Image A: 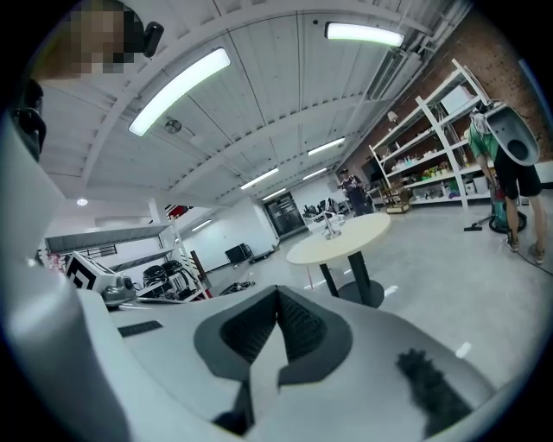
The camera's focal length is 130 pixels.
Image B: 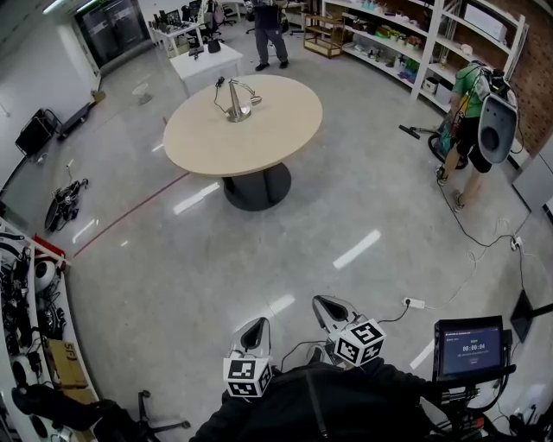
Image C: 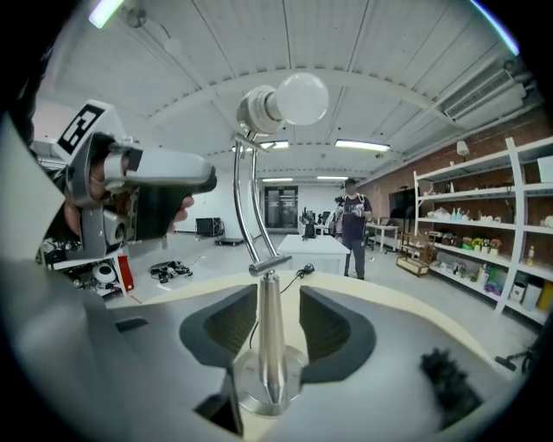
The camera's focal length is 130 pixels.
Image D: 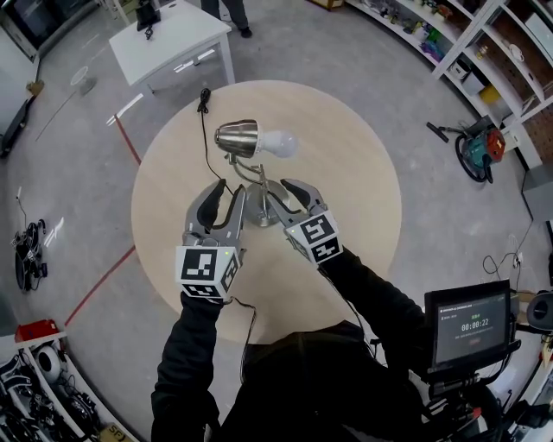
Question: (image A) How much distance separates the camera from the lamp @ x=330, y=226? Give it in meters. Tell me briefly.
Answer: Roughly 1.12 m from the viewpoint.

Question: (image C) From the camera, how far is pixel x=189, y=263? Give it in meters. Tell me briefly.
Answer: Its depth is about 2.49 m.

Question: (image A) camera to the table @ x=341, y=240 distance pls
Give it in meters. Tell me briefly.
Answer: Maybe 0.93 m.

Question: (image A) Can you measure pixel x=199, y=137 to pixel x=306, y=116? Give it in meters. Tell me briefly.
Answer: Looks like 2.00 m.

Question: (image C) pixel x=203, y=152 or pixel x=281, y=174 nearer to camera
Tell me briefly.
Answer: Pixel x=203, y=152 is the nearer one.

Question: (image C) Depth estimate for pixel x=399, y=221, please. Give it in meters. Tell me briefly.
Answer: Around 2.99 m.

